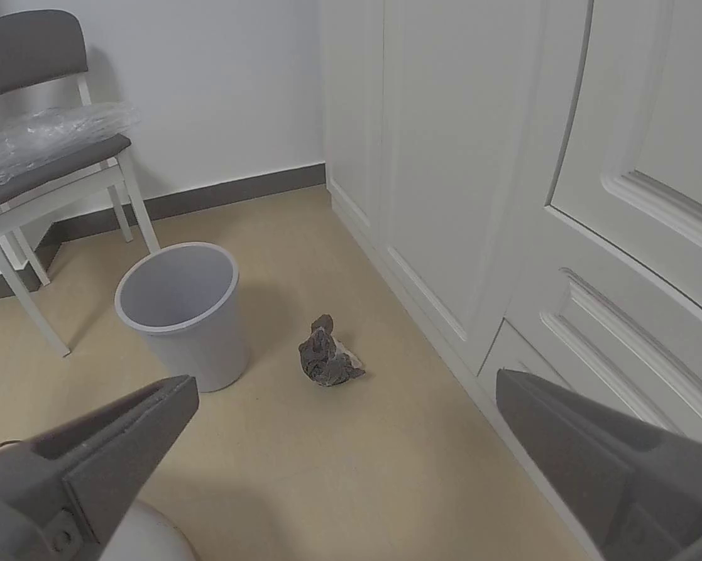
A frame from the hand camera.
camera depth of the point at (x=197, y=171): 1068 mm
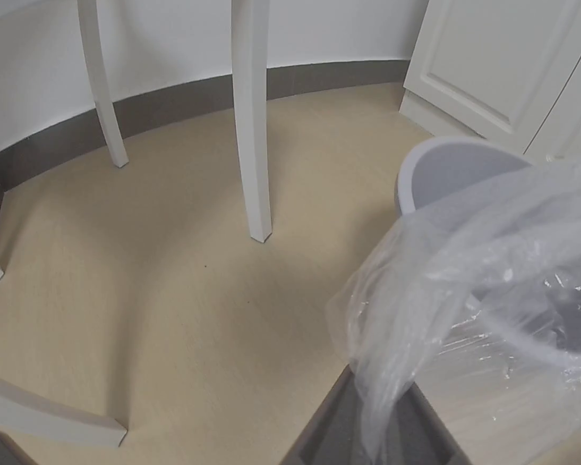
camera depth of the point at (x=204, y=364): 324 mm
